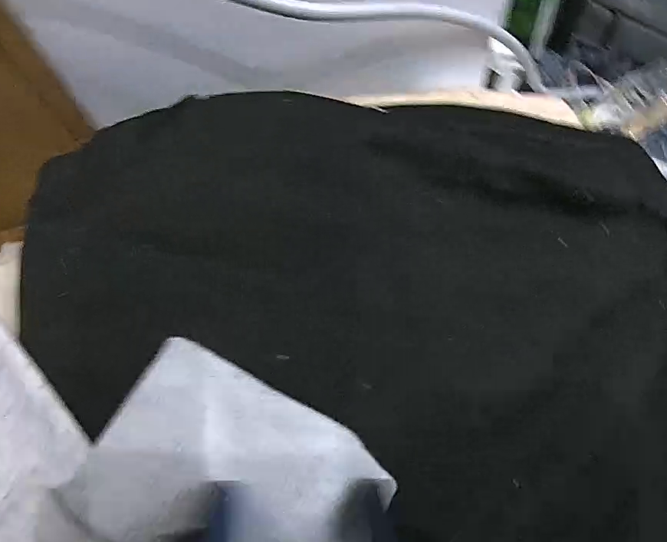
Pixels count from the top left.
**Quick one: the spot at [395, 288] or the spot at [653, 146], which is farther out from the camera?**
The more distant is the spot at [653, 146].

**Where along the depth axis is the black garment at [409, 310], counting from the camera? Answer missing if you can't see it.**
About 140 mm from the camera.

**If you stretched a string from the spot at [384, 410] straight to the spot at [160, 8], how long would it be?**
About 165 mm, straight-line.

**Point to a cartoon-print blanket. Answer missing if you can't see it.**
missing

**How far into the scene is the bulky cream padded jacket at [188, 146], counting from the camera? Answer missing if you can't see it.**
missing

